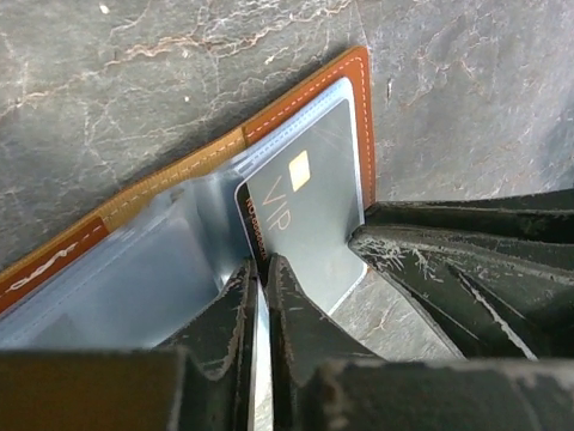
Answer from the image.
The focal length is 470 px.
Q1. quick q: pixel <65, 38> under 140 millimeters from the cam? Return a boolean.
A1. True

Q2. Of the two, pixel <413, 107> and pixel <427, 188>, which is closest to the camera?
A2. Pixel <413, 107>.

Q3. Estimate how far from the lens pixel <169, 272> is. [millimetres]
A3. ~124 millimeters.

